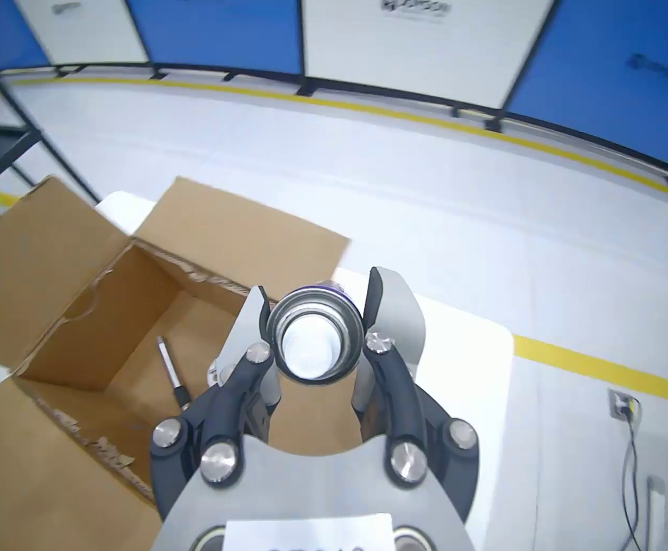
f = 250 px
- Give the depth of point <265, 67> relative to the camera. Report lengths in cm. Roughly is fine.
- About 199 centimetres from the camera.
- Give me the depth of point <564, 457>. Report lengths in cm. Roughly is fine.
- About 84 centimetres from the camera.
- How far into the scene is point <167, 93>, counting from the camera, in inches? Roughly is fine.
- 81 inches, roughly.
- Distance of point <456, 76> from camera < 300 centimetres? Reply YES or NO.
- YES.
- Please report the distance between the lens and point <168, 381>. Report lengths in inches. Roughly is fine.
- Close to 16 inches.
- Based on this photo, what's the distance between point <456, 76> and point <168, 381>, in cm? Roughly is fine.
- About 230 centimetres.
